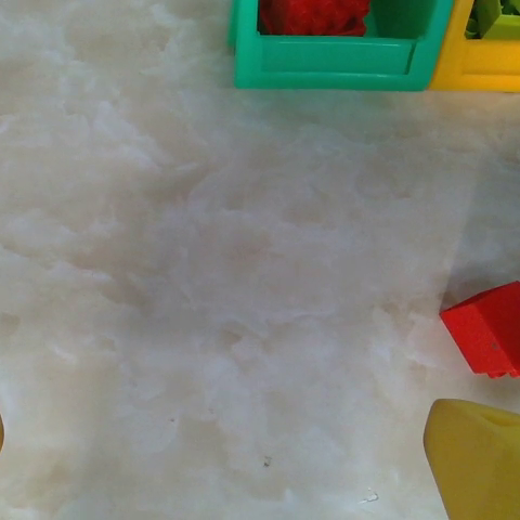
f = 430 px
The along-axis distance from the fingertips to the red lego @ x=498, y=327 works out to 11.3 cm.
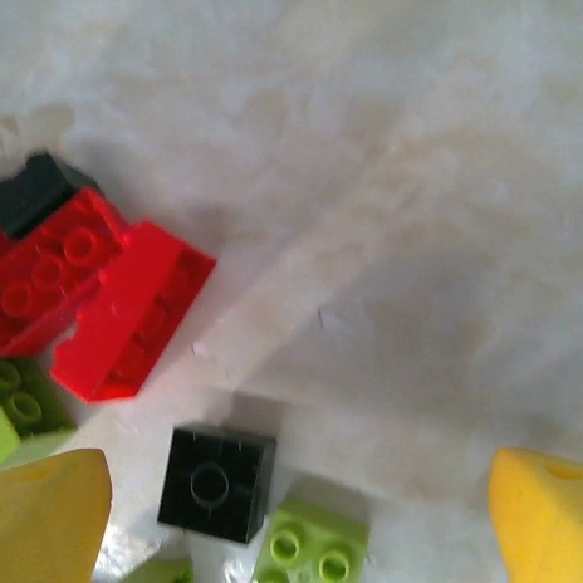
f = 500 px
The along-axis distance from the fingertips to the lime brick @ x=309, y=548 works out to 3.3 cm.
